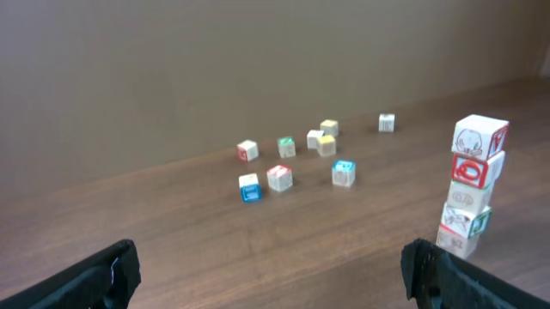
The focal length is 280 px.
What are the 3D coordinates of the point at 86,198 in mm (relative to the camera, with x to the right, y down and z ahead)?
(-350, 80, 512)

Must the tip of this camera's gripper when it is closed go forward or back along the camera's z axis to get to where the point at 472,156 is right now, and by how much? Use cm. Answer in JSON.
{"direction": "forward", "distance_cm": 15.4}

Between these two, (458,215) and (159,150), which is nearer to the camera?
(458,215)

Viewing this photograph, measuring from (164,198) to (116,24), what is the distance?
0.313m

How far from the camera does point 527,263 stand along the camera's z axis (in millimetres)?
281

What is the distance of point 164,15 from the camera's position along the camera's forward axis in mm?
494

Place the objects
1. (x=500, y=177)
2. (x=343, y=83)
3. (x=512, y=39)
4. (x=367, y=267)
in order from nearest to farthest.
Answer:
(x=367, y=267) < (x=500, y=177) < (x=343, y=83) < (x=512, y=39)

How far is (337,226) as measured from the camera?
1.198 feet

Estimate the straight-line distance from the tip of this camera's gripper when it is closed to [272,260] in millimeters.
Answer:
251

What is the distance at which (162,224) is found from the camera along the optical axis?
416mm

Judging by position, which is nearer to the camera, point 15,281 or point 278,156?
point 15,281

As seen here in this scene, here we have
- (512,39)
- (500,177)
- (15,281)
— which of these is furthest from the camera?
(512,39)

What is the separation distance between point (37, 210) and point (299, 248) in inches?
19.10

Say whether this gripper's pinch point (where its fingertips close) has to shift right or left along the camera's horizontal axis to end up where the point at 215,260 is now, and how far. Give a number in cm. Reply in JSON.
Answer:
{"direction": "left", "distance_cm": 7.3}

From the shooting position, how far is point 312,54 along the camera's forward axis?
0.601 m

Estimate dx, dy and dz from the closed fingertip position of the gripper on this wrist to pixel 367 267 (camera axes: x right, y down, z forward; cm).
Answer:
(10.1, 8.8, 20.7)

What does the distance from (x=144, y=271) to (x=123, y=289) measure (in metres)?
0.294

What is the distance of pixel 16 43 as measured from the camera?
0.450 m

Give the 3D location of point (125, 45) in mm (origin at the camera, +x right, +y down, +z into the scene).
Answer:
(-268, -196, 496)

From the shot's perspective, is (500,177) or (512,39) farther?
(512,39)

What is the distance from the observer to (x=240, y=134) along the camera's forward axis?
0.630 meters

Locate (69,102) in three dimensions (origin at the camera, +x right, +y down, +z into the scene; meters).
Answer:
(-0.379, -0.097, 0.507)

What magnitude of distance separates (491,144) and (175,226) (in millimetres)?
391

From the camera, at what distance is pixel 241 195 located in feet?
1.500

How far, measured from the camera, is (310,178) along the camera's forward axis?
478mm

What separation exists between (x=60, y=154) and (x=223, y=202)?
0.358m

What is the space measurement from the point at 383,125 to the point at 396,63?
0.182 meters
